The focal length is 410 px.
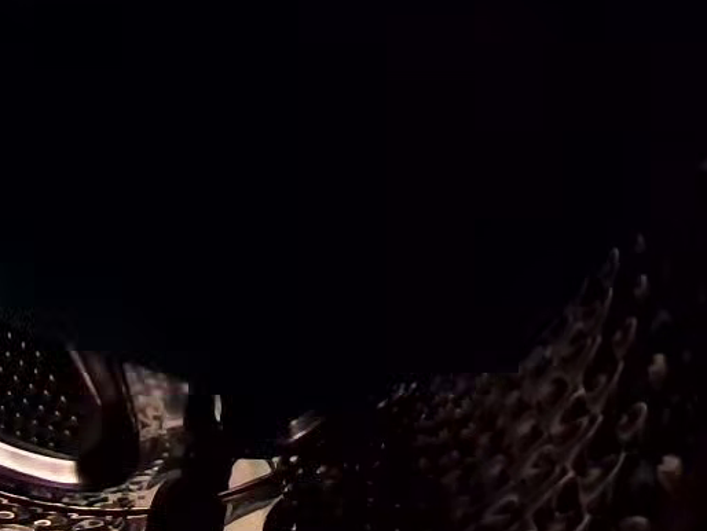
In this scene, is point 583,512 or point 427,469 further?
point 427,469

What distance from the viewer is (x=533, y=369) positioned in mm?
86

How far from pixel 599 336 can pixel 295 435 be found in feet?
0.302

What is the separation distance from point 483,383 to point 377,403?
3.2cm

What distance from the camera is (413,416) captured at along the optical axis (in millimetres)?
103

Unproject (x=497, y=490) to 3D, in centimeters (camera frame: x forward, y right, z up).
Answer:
(7.7, 2.9, -4.5)

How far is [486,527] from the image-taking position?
2.99 inches

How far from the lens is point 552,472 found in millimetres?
70

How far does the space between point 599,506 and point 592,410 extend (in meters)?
0.016

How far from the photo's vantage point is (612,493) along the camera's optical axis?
0.058 meters

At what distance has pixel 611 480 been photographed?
0.193 ft

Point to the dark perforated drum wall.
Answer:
[14, 394]

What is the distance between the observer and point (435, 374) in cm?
10.2

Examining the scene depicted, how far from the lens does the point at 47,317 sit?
0.088 m

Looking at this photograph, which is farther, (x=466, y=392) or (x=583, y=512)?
(x=466, y=392)

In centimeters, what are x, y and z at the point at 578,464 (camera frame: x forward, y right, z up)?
(6.6, 3.9, -3.4)
